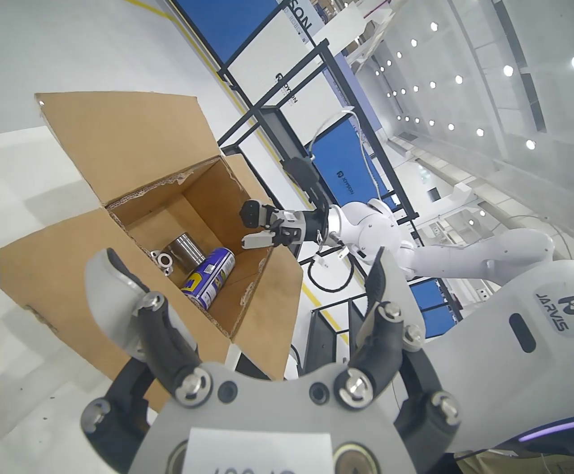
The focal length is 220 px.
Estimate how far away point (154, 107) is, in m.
0.318
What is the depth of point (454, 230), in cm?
470.5
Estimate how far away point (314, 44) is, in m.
2.285
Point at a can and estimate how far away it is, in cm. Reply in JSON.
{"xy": [204, 283], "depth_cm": 40.8}
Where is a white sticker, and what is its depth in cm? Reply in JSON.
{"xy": [288, 451], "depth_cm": 4.8}
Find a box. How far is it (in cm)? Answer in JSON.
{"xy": [148, 153], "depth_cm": 29.4}
